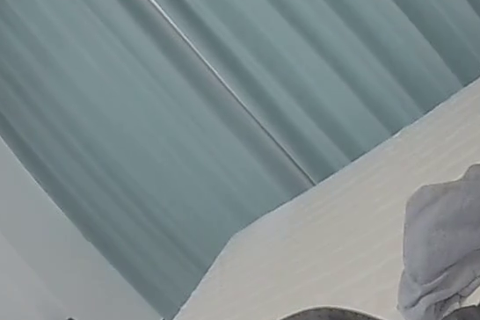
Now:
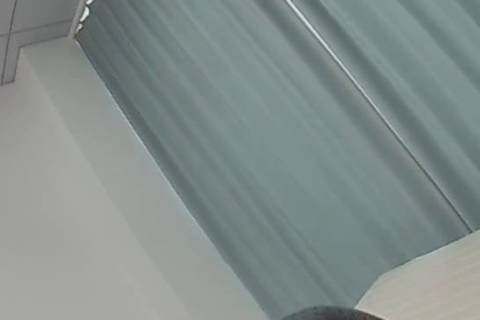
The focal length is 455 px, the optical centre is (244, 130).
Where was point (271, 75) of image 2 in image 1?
[113, 46]
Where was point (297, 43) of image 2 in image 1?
[137, 12]
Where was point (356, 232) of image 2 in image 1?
[209, 196]
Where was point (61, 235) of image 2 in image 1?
out of view
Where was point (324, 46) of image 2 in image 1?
[164, 14]
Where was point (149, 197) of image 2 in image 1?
[3, 181]
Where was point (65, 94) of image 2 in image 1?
out of view
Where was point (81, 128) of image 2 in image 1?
out of view
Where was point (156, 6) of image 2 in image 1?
out of view
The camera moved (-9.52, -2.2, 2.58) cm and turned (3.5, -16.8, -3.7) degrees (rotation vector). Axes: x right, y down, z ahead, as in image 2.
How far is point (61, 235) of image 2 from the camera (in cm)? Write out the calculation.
Same point in image 1: out of view, so can't triangulate
Depth by eye ≈ 293.0 cm
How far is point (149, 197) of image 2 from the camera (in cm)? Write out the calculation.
Same point in image 1: (3, 181)
Lens distortion: too large to triangulate
Depth by eye ≈ 303.4 cm
